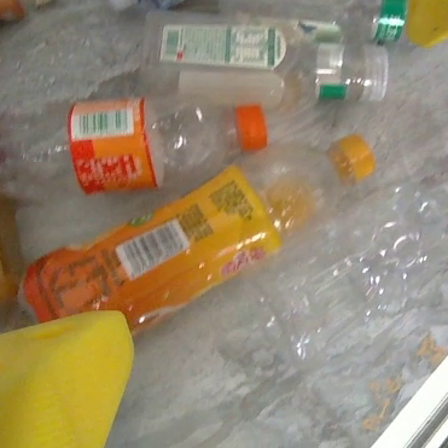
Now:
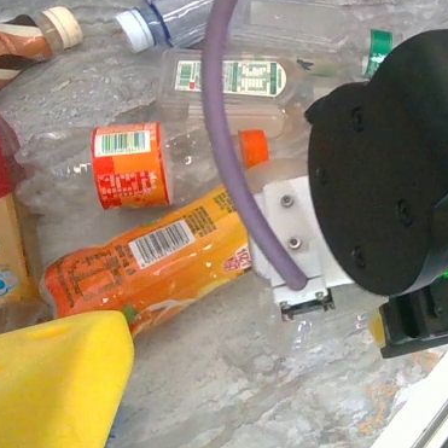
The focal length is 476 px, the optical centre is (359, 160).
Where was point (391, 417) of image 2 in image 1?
[395, 413]
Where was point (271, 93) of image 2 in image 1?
[268, 64]
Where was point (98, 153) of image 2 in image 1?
[75, 137]
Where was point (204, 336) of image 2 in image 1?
[200, 328]
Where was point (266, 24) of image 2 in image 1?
out of view
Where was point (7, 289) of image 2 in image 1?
out of view
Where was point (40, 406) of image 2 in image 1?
on the gripper
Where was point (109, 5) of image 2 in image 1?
out of view
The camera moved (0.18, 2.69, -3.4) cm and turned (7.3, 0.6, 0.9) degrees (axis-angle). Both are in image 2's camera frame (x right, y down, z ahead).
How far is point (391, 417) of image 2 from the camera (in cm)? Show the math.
Same point in image 1: (395, 413)
Lens distortion: small
With the camera's turn undone = (395, 413) rotated by (-7.3, -0.6, -0.9) degrees = (398, 496)
Shift in y = 496 - 417 = 79 px
Pixels from centre = 496 - 160 = 336 px
Depth = (focal length * move down - pixels from centre * move ahead) / shift = (476 * 2.69 - 336 * (-3.4)) / 79 = (1280.44 - (-1142.4)) / 79 = 2422.84 / 79 = 30.7 cm
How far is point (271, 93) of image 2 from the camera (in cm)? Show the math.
Same point in image 1: (268, 64)
Lens distortion: small
With the camera's turn undone = (268, 64) rotated by (-7.3, -0.6, -0.9) degrees = (263, 127)
Shift in y = 127 - 93 = 34 px
Pixels from centre = 127 - 160 = -33 px
Depth = (focal length * move down - pixels from centre * move ahead) / shift = (476 * 2.69 - (-33) * (-3.4)) / 34 = (1280.44 - 112.2) / 34 = 1168.24 / 34 = 34.4 cm
